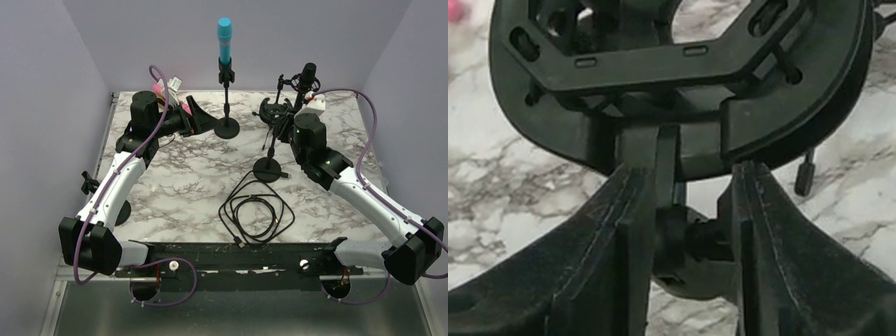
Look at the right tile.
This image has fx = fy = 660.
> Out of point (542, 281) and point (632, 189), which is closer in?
Point (542, 281).
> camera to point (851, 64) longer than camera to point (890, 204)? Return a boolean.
False
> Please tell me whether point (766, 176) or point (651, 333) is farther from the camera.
Point (651, 333).
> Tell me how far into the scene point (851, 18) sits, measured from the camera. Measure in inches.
Around 5.9 in.
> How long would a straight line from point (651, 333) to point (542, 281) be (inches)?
Around 14.4 in.
